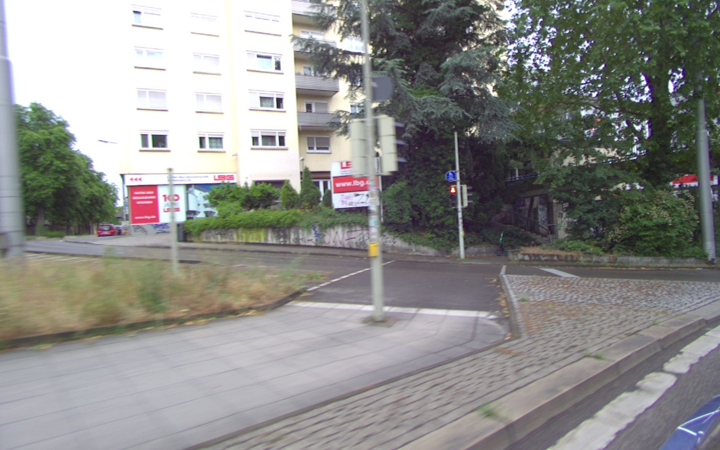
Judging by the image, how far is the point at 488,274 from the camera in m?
12.5

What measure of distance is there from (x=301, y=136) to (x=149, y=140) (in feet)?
35.9

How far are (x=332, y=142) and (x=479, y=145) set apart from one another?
16052 mm

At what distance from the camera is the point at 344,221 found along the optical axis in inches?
780

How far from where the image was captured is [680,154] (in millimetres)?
20979

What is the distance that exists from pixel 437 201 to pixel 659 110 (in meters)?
9.22

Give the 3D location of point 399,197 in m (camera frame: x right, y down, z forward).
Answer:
(1.74, -1.21, 19.22)

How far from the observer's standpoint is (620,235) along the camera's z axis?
1746 cm

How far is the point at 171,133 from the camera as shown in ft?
96.1

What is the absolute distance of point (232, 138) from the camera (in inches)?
1225

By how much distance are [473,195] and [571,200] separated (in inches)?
171

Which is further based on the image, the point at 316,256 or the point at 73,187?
the point at 73,187

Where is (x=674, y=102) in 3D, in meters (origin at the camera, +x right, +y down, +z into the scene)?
(13.86, -5.19, 19.15)

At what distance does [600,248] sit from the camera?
17264 millimetres

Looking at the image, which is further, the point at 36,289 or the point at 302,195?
the point at 302,195

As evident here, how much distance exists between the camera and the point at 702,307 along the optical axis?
7195mm

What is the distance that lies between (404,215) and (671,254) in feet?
35.0

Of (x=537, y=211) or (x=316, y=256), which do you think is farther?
(x=537, y=211)

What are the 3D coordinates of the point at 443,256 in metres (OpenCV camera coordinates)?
(3.56, 1.29, 18.46)

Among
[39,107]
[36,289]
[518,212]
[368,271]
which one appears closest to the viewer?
[36,289]

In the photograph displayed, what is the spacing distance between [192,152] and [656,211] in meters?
27.1

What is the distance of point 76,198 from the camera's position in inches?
2471

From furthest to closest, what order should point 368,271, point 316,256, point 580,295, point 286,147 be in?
point 286,147 → point 316,256 → point 368,271 → point 580,295
